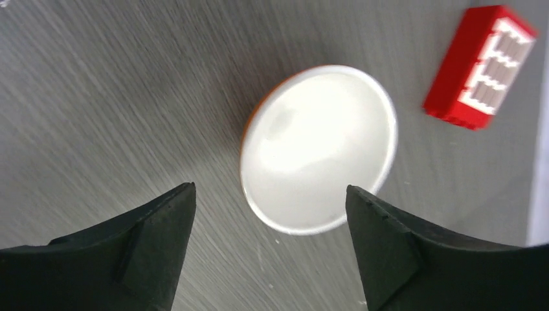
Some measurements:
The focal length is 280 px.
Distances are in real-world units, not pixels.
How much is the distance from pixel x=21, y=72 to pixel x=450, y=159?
39cm.
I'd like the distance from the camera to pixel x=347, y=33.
22cm.
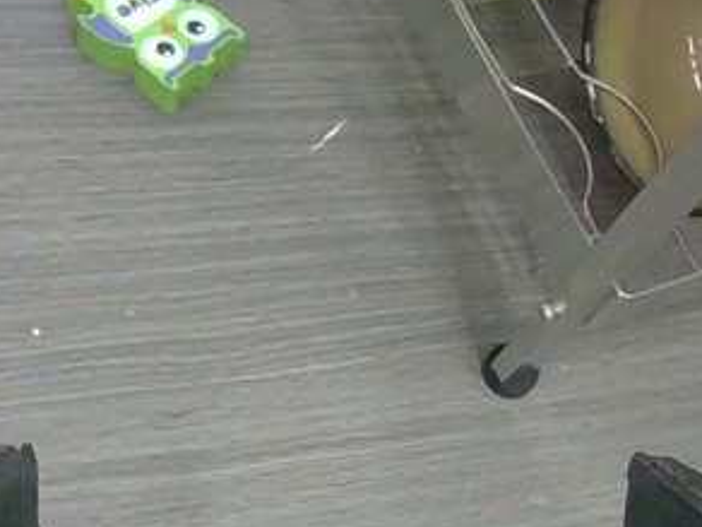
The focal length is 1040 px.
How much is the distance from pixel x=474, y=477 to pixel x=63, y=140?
22cm.
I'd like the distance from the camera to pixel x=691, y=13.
42cm.
